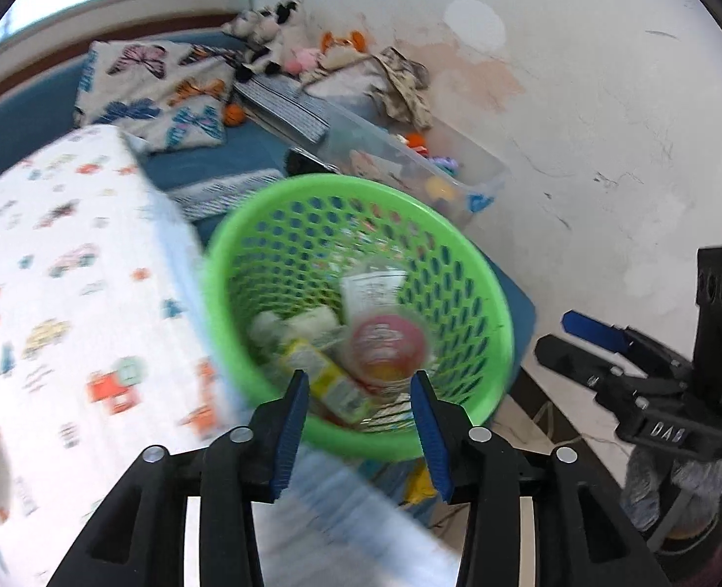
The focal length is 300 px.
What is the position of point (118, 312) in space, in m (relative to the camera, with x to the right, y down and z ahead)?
(-0.166, 0.012, 0.159)

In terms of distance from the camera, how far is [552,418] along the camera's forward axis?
0.911m

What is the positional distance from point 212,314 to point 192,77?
3.429 ft

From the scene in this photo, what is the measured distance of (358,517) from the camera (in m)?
0.137

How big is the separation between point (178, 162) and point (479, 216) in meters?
0.907

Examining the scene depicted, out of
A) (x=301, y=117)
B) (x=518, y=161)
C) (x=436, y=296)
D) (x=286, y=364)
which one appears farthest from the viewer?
(x=301, y=117)

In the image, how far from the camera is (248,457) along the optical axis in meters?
0.062

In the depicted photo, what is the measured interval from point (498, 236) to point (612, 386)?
79.5 centimetres

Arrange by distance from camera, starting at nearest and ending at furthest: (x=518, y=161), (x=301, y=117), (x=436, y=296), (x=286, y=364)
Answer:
(x=286, y=364) → (x=436, y=296) → (x=518, y=161) → (x=301, y=117)

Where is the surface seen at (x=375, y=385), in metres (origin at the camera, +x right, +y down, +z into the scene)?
(0.015, 0.095, 0.304)

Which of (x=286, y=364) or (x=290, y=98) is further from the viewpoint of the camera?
(x=290, y=98)

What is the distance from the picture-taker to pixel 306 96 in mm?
782

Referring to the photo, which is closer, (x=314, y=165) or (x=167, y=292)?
(x=167, y=292)

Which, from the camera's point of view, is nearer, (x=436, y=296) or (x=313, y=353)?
(x=313, y=353)

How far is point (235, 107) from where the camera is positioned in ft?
2.924

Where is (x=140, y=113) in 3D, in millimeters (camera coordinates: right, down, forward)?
(-690, -577, 638)

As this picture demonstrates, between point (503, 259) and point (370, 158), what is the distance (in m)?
0.489

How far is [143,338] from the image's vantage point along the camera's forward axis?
0.514 feet

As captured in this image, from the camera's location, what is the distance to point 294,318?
40.8 centimetres

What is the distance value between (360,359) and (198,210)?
55.7 cm

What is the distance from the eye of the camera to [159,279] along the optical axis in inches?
7.18

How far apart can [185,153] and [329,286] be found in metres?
0.731

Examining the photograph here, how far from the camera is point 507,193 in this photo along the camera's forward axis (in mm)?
736
